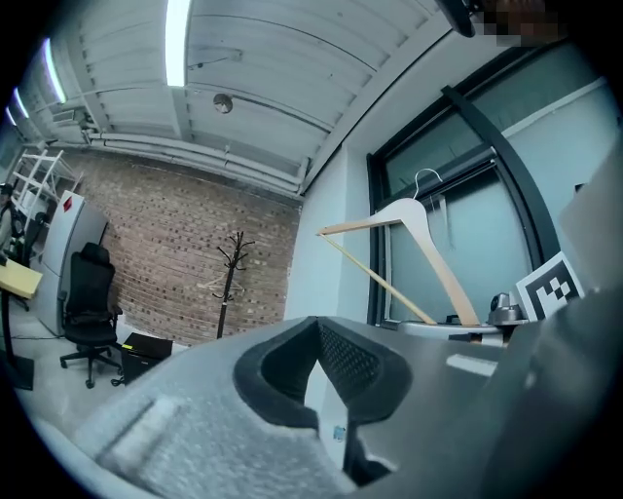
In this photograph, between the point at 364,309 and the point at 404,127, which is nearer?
the point at 364,309

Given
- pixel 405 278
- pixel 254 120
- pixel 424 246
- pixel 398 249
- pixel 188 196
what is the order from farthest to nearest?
pixel 188 196, pixel 254 120, pixel 398 249, pixel 405 278, pixel 424 246

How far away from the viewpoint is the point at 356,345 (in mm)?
69

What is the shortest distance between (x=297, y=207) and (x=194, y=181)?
1.448 metres

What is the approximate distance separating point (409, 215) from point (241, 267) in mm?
1704

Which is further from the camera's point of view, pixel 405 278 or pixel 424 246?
pixel 405 278

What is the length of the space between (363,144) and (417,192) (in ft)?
2.684

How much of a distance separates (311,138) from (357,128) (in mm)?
581

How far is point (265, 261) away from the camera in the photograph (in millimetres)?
1704

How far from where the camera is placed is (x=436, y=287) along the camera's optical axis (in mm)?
607

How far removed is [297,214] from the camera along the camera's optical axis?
2.016 metres

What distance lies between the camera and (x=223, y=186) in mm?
1653

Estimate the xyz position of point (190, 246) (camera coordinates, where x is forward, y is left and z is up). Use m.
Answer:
(1.371, 1.385, 0.025)

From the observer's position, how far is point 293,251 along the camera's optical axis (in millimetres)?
1882

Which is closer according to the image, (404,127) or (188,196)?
(404,127)

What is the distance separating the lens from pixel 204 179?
1.559 m

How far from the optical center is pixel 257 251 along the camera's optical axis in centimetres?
169.0

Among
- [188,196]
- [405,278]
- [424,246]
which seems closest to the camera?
[424,246]

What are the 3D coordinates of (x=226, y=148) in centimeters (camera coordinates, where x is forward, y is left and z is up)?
(128.8, 95.3, 109.4)

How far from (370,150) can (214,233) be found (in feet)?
6.261

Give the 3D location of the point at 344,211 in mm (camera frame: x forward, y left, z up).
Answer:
(966, -209, 246)

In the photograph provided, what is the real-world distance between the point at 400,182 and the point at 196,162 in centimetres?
229.1

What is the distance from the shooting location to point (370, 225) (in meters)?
0.265
